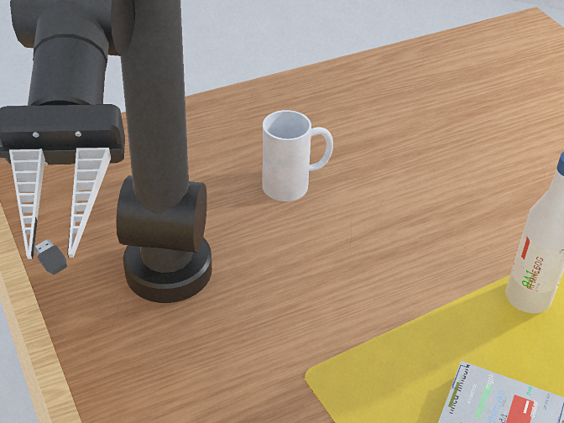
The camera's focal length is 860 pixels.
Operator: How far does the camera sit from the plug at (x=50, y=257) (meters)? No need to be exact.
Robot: 0.66
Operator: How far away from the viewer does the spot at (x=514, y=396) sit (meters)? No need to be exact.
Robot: 0.96
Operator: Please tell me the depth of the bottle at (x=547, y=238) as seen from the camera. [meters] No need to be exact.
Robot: 1.00
